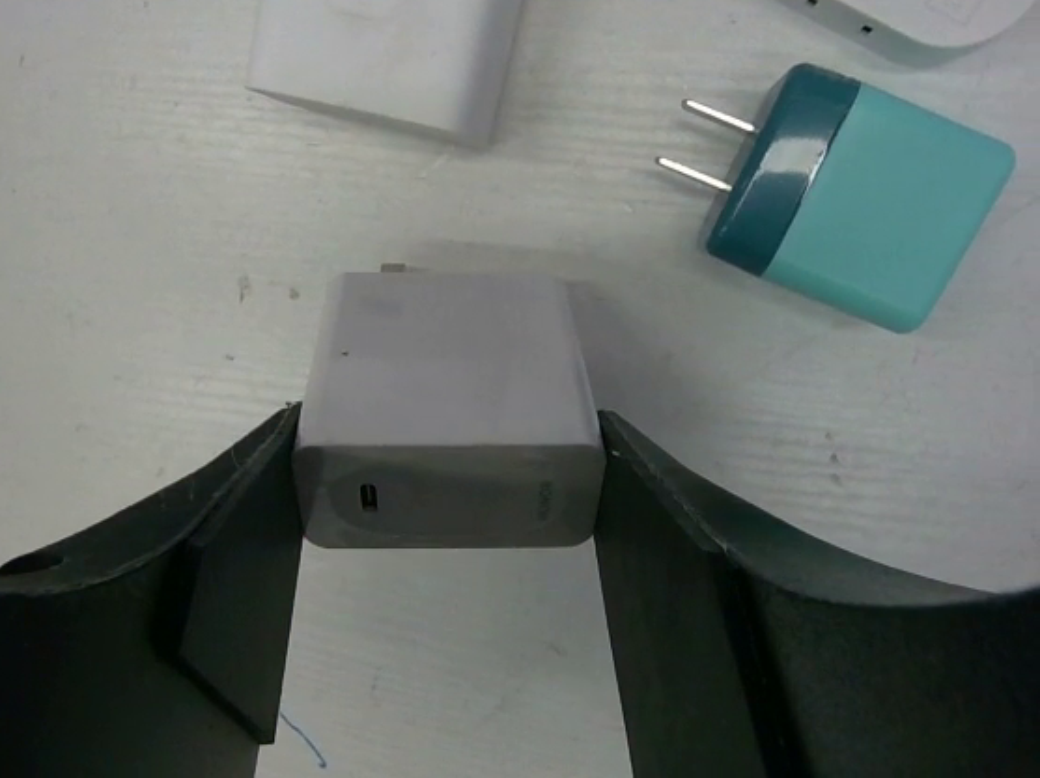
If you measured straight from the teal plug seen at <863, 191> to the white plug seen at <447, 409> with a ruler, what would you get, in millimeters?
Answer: 89 millimeters
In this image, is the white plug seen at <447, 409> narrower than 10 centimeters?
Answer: Yep
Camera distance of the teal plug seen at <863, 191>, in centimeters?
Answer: 14 centimeters
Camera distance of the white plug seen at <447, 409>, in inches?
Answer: 5 inches
